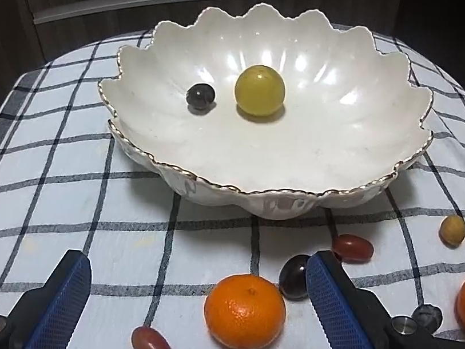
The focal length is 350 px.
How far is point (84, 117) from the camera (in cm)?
35.3
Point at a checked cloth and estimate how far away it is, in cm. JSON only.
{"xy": [65, 185], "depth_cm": 28.7}
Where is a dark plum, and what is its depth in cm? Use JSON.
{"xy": [292, 276], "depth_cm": 20.0}
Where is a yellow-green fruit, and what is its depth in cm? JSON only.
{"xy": [259, 90], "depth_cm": 30.5}
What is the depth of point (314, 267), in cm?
10.0
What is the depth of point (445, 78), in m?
0.374
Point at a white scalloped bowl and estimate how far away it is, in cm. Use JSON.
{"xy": [352, 169], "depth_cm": 27.0}
